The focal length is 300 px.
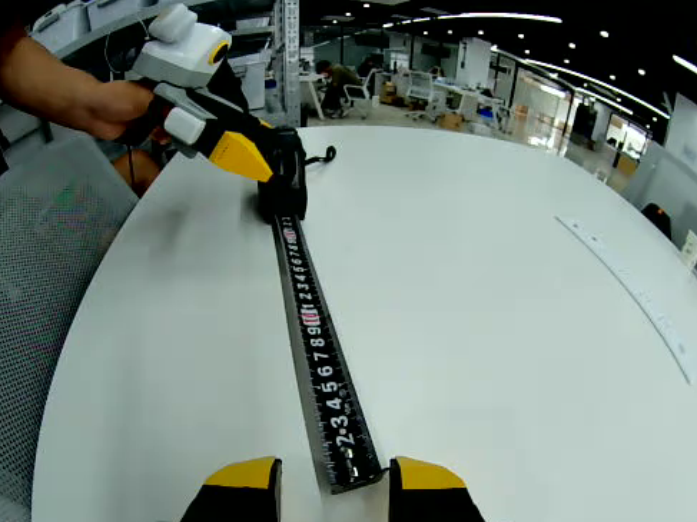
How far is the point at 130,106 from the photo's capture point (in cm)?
18.0

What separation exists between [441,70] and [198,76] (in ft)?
19.336

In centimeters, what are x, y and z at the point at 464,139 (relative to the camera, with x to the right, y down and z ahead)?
(27.3, -29.8, 64.7)

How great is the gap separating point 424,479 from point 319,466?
62 millimetres

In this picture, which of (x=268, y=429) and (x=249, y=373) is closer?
(x=268, y=429)

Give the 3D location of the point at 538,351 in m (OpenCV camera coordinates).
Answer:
(0.136, 0.058, 0.178)

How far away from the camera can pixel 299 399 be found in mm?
144

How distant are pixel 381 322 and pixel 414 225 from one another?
0.132m

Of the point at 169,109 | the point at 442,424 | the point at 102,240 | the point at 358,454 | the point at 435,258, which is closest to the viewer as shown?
the point at 358,454

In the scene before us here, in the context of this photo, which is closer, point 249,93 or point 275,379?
point 275,379

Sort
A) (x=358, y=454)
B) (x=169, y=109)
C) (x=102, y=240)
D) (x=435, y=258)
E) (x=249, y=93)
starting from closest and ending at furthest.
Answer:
(x=358, y=454), (x=169, y=109), (x=435, y=258), (x=102, y=240), (x=249, y=93)

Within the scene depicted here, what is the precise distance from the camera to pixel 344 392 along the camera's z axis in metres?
0.137

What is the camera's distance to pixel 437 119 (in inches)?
152.59

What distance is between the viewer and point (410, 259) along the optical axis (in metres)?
0.245

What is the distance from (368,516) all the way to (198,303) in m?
0.172

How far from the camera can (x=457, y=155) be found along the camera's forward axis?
0.521 m

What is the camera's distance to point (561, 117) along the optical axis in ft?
12.832

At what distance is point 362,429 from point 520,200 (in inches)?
15.60

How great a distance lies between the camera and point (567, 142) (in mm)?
3884

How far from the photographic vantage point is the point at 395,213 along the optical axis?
0.306 meters

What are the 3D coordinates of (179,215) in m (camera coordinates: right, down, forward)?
(-0.186, -0.058, 0.299)

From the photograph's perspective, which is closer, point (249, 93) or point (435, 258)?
point (435, 258)

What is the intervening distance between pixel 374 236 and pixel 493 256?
11.3 centimetres
